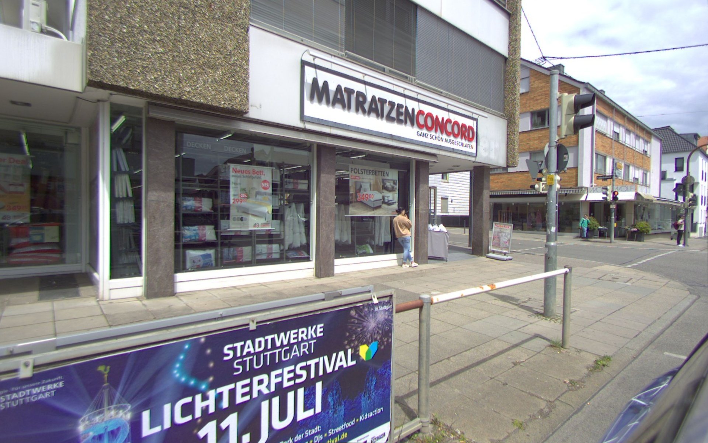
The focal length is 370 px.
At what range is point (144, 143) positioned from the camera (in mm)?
5670

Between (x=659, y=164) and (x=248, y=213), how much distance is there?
4547 centimetres

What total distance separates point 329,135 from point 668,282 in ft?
27.6

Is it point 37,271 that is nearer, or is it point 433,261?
point 37,271

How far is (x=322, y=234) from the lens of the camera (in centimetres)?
768

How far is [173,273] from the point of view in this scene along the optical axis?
6.98 metres

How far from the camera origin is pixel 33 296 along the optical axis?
17.6 ft

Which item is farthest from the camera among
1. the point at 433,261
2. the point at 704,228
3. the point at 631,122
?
the point at 704,228

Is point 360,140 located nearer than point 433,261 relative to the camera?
Yes

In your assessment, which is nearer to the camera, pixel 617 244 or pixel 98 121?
pixel 98 121

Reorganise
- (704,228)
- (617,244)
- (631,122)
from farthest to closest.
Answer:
(704,228) → (631,122) → (617,244)

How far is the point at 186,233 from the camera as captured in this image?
22.6ft

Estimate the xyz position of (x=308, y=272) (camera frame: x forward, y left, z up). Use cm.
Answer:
(777, 87, -113)

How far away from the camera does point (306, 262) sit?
25.3 ft

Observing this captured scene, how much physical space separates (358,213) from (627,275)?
6.73m

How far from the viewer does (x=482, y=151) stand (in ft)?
36.6

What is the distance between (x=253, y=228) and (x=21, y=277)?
4.17 m

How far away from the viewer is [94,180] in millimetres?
16216

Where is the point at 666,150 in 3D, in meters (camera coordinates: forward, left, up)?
(43.86, -38.00, 7.73)

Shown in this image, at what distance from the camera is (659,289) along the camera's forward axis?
7644mm

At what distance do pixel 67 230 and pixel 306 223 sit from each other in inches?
188

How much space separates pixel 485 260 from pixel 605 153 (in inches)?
899

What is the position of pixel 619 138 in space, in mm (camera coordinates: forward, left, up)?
(28328, -20934, 5817)
